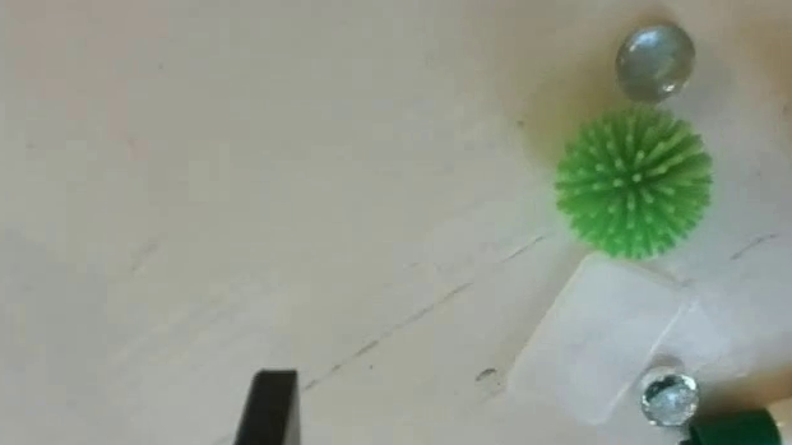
To grasp the green spiky ball, what opening width is needed?
=> It's about 36 mm across.
Estimate the camera's range to the green spiky ball.
=> I'd estimate 225 mm.
